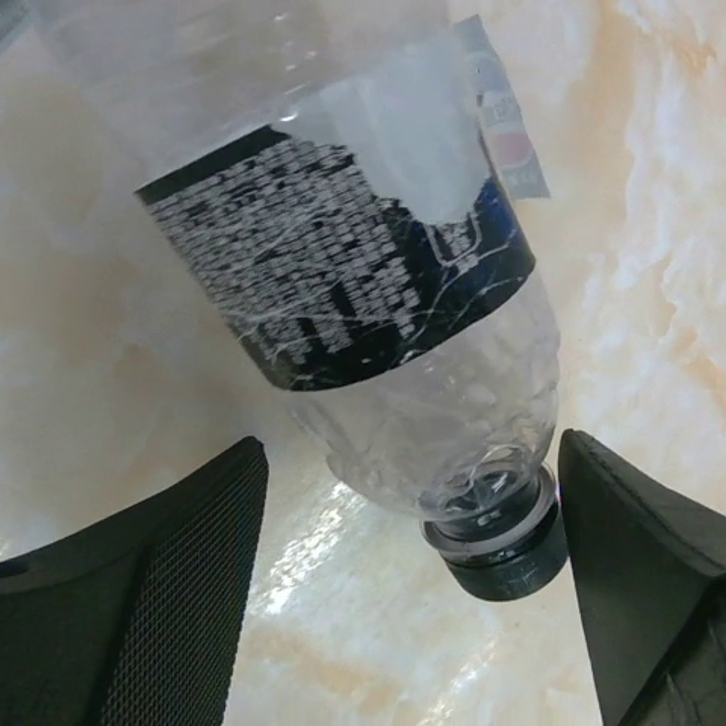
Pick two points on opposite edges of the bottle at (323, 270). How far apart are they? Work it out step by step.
Real span ≈ 4.8 cm
Opposite edges: (230, 327), (490, 169)
Span in pixels = √((490 − 230)² + (327 − 169)²) = 304 px
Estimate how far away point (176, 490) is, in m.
0.107
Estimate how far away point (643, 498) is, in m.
0.106
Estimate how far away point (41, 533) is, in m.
0.141
